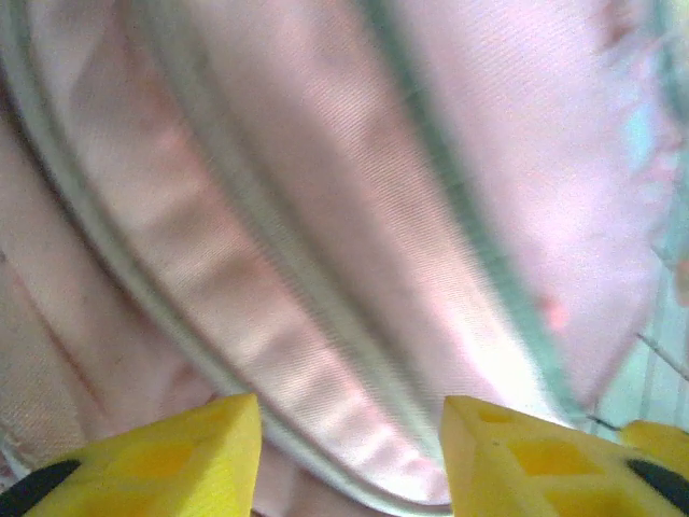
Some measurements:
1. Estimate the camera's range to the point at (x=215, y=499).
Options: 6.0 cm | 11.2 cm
6.0 cm
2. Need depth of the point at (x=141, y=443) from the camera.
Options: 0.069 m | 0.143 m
0.069 m
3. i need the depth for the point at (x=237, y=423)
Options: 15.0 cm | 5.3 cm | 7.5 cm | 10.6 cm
7.5 cm
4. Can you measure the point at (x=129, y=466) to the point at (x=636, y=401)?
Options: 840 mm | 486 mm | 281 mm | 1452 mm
486 mm
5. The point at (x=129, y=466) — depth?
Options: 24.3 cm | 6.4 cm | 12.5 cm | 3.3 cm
6.4 cm
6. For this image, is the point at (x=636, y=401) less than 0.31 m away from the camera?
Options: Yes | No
No
